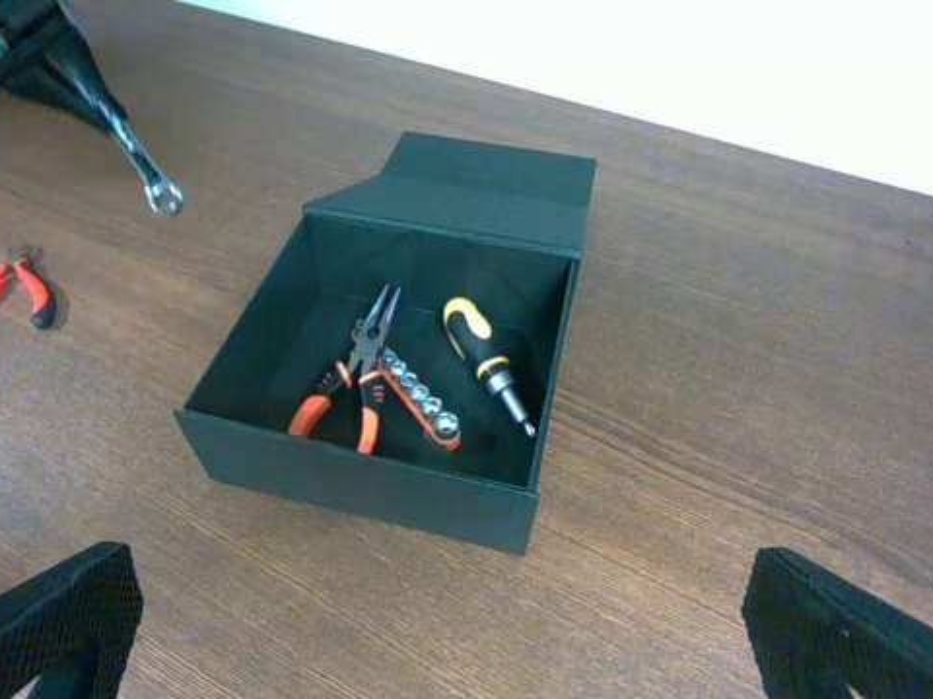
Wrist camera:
Q1. how far is the yellow-black screwdriver at x=471, y=332 off the gripper centerline, left or right?
A1. 19 millimeters right

